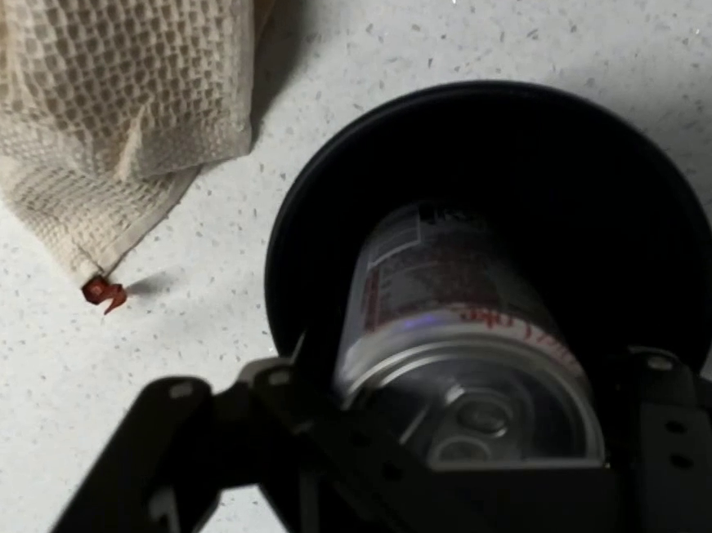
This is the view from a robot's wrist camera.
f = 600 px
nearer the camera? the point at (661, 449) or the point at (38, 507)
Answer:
I'd say the point at (661, 449).
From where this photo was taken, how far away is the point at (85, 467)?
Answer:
Estimated at 29.6 centimeters.
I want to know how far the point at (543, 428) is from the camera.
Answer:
12.8 centimeters, roughly.
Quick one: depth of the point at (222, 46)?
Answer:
Close to 17.5 centimeters.
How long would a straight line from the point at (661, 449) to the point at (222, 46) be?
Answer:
I'd say 15.0 centimeters.
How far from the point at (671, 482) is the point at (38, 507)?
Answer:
Best guess: 32.7 centimeters.
